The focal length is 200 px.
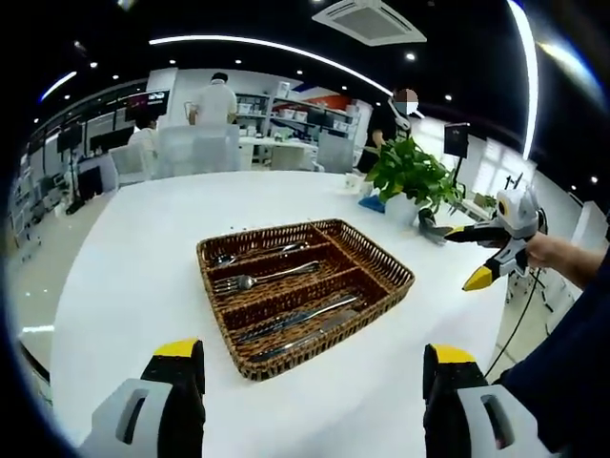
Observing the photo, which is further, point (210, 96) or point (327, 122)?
point (327, 122)

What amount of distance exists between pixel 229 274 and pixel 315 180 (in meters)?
0.812

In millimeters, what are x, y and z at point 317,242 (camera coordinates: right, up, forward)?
(4, 6, 450)

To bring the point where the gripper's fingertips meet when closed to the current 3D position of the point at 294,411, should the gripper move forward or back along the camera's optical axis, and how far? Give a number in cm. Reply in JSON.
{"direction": "forward", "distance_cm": 5.0}

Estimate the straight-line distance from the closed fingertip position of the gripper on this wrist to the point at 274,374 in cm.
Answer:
14.1

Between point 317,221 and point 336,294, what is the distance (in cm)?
19.9

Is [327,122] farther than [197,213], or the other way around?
[327,122]

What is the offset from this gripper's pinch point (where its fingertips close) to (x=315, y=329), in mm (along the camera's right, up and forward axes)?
(1, -72, 153)

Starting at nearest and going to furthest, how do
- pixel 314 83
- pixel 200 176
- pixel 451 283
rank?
pixel 451 283 < pixel 200 176 < pixel 314 83

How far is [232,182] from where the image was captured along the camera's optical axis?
75.7cm

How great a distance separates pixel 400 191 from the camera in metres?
0.665

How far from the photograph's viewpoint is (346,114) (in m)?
4.328

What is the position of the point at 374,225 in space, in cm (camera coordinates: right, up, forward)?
(20.0, 6.9, 67.1)

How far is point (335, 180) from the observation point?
3.592 feet

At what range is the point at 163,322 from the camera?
0.216 meters

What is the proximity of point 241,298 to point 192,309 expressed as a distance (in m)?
0.085

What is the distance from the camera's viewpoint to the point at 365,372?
23.5cm

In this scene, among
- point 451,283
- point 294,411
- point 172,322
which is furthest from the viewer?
point 451,283

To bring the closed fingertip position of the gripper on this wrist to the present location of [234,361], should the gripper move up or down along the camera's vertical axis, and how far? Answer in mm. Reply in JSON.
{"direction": "down", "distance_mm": 76}

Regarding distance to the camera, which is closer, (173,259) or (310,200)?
(173,259)

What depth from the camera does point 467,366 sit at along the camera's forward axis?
0.205 ft

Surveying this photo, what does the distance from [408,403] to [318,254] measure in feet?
1.053

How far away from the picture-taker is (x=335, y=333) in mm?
236

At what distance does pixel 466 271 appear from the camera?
1.803ft

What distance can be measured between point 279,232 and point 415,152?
1.834ft

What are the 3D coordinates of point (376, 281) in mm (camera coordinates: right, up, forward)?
(107, -64, 338)

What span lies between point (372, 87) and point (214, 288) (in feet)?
18.530
